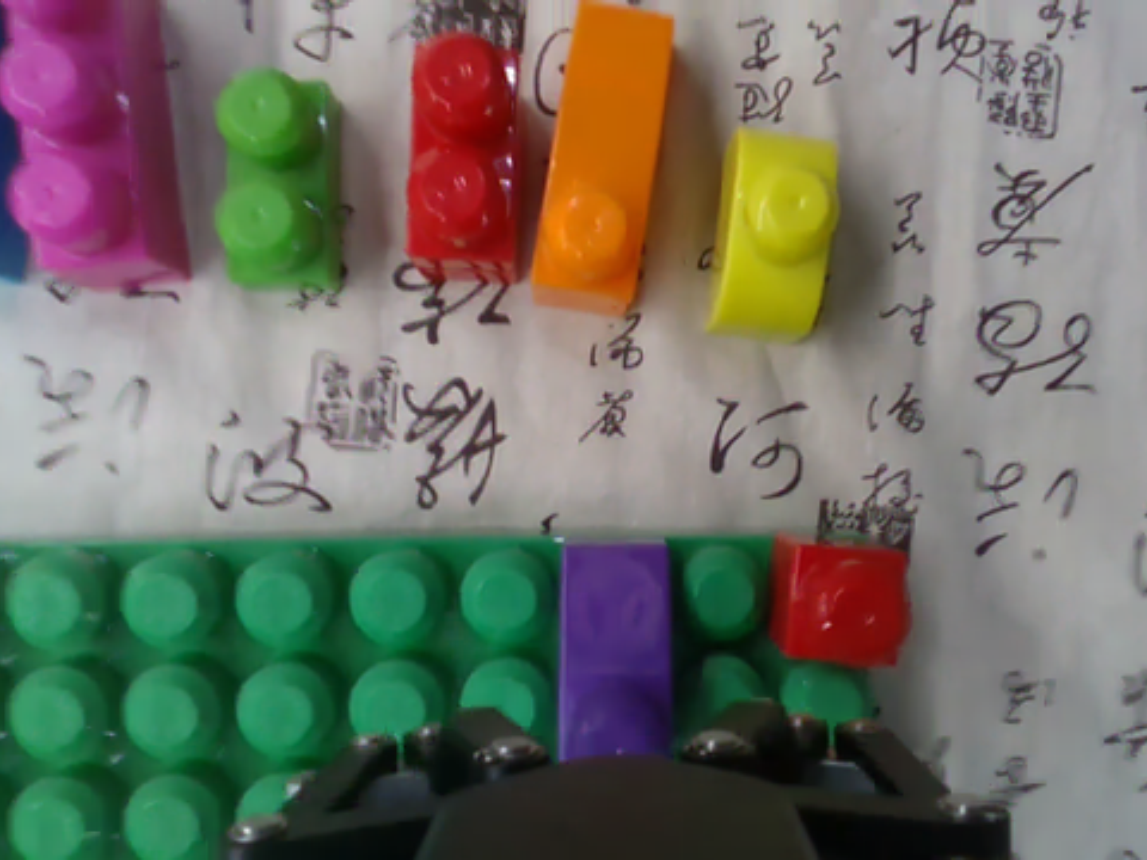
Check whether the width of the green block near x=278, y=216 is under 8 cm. Yes.
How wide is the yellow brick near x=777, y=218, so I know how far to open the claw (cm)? 3.5 cm.
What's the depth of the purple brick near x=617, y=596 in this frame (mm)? 315 mm.
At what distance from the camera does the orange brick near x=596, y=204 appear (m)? 0.309 m.
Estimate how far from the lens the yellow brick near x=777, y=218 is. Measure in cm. 31.3 cm.
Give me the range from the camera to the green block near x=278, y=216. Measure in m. 0.320 m.
